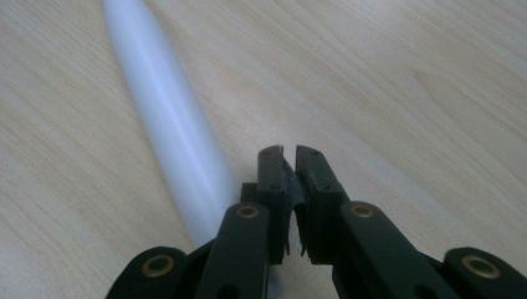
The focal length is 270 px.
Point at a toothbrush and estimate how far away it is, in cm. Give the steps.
Position in the image: (170, 131)
Edges: (145, 126), (198, 102)
Apparent size = sqrt((198 - 145)^2 + (126 - 102)^2) = 58 px
Physical size ≈ 2.6 cm
Depth = focal length * physical size / apparent size = 270 * 2.6 / 58 = 12.1 cm
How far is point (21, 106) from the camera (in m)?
0.127
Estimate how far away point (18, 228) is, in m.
0.114
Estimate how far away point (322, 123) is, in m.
0.138
